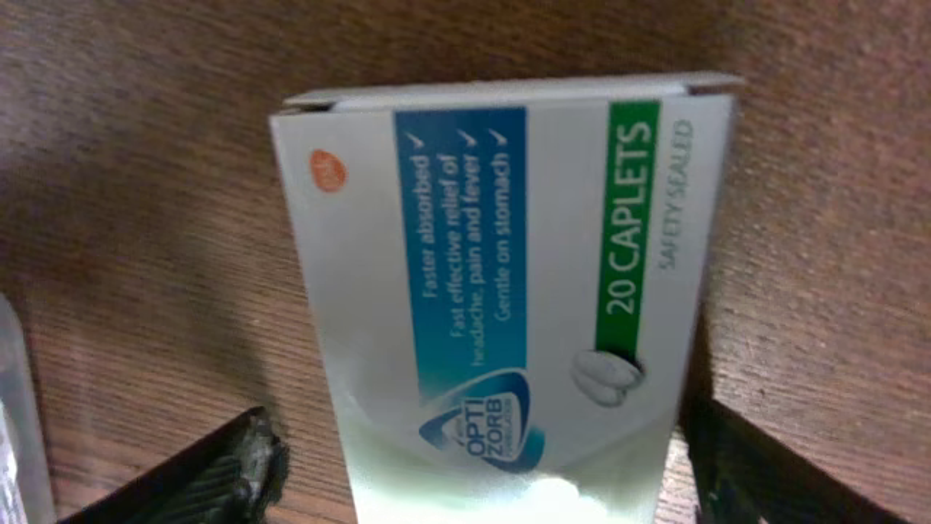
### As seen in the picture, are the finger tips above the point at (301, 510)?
Yes.

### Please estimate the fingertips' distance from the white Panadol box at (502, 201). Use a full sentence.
The distance from the fingertips to the white Panadol box is 5.9 centimeters.

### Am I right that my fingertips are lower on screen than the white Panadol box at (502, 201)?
Yes.

